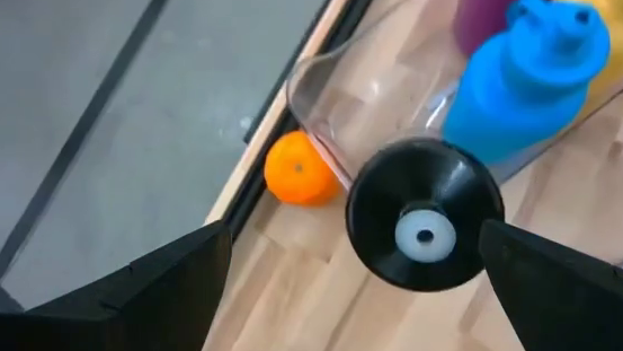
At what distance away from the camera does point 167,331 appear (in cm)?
7.3

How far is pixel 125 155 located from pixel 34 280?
643 mm

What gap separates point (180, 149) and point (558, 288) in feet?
4.775

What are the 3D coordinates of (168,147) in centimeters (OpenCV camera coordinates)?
(-55.4, -11.0, 143.3)

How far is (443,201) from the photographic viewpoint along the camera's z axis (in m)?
0.140

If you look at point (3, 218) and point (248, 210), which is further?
point (3, 218)

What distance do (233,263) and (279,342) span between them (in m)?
0.092

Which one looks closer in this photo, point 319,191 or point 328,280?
point 319,191

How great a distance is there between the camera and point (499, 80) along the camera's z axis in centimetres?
21.3

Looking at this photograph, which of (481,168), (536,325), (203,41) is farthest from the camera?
(203,41)

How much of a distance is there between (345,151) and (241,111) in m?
1.057

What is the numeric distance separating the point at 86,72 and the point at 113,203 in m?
0.603

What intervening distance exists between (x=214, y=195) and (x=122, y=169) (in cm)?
42.9

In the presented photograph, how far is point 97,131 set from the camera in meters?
1.526

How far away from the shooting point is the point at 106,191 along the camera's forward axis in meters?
1.481

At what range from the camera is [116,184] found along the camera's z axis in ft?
4.829

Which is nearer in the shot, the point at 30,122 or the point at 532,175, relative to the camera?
the point at 532,175

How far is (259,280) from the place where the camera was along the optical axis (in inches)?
14.96

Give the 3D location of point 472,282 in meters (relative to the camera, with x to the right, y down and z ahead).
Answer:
(0.149, 0.099, 0.332)

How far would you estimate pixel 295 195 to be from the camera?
333mm

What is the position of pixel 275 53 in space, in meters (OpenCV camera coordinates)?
(-0.134, -0.457, 1.368)

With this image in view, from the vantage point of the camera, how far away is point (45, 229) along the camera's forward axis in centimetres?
154.2

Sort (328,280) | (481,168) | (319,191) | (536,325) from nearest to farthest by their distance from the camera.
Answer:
(536,325)
(481,168)
(319,191)
(328,280)
